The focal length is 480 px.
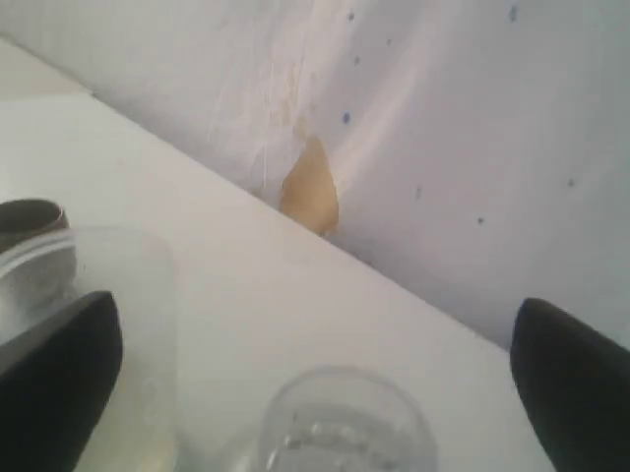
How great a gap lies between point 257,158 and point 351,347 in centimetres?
33.2

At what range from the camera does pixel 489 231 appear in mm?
457

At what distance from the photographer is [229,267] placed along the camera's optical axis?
0.54m

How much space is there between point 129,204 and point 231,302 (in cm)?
26.1

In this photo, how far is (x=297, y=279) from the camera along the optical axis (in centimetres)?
52.8

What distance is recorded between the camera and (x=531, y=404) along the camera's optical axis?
0.371ft

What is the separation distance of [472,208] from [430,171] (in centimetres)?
5.5

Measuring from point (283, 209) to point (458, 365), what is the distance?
1.062 ft

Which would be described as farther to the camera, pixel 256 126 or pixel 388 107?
pixel 256 126

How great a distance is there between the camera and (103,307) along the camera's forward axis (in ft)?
0.36

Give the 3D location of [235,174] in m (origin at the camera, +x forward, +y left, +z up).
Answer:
(0.728, 0.117, 0.060)

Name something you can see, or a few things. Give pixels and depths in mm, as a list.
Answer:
- measuring cup (346, 424): 365 mm

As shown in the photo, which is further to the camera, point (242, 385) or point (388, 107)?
point (388, 107)

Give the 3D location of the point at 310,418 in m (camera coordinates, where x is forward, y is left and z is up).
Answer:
(0.367, 0.003, -0.153)

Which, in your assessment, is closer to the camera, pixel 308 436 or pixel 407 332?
pixel 308 436

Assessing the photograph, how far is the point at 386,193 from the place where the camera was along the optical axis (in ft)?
1.75

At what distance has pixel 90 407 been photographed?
10.6cm

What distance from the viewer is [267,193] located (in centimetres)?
68.4
